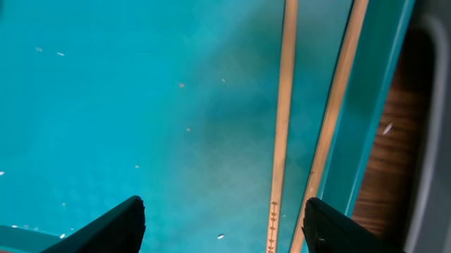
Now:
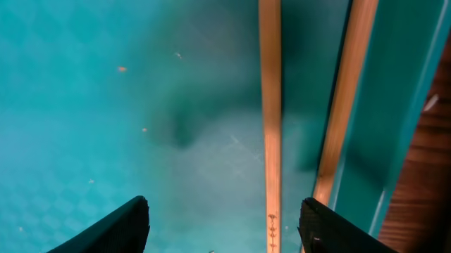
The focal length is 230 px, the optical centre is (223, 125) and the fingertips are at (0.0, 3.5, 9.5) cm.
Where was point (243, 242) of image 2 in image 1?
[249, 227]
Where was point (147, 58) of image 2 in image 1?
[200, 80]
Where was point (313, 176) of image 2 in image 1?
[307, 173]
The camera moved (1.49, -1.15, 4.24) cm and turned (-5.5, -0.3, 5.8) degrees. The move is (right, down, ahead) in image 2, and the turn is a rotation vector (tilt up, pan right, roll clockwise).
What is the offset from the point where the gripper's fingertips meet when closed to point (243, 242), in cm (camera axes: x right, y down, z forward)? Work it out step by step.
In image 1: (249, 227)
Lens distortion: small
With the camera's turn undone = (249, 227) rotated by (5.5, 0.3, -5.8) degrees = (258, 199)
Shift in y = 199 − 242 = -43 px
Pixels from centre = 199 − 125 = 74 px
Depth = (focal length × move down − pixels from centre × move ahead) ÷ shift = (230 × (-1.15) − 74 × 4.24) ÷ (-43) = (-264.5 − 313.76) ÷ (-43) = -578.26 ÷ (-43) = 13.4 cm
Right of the camera = (x − centre x) × depth ÷ focal length = (243 − 223) × 13.4 ÷ 230 = 1.2 cm
Down from the camera = (y − centre y) × depth ÷ focal length = (242 − 125) × 13.4 ÷ 230 = 6.8 cm
From the fingertips = (right, down, depth) − fingertips = (1.2, 6.8, 13.4) − (0.0, 3.5, 9.5) = (1.2, 3.3, 3.9) cm
Would the fingertips close on that exact spot? no
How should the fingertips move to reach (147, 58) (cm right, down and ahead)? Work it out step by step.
In image 1: (200, 80)
Lens distortion: small
With the camera's turn undone = (200, 80) rotated by (5.5, 0.3, -5.8) degrees = (195, 59)
Shift in x = 195 − 147 = 48 px
Pixels from centre = 195 − 223 = -28 px
Depth = (focal length × move right − pixels from centre × move ahead) ÷ shift = (230 × 1.49 − (-28) × 4.24) ÷ 48 = (342.7 − (-118.72)) ÷ 48 = 461.42 ÷ 48 = 9.6 cm
Right of the camera = (x − centre x) × depth ÷ focal length = (147 − 223) × 9.6 ÷ 230 = -3.2 cm
Down from the camera = (y − centre y) × depth ÷ focal length = (58 − 125) × 9.6 ÷ 230 = -2.8 cm
From the fingertips = (right, down, depth) − fingertips = (-3.2, -2.8, 9.6) − (0.0, 3.5, 9.5) = (-3.2, -6.3, 0.1) cm
Would the fingertips close on that exact spot? no
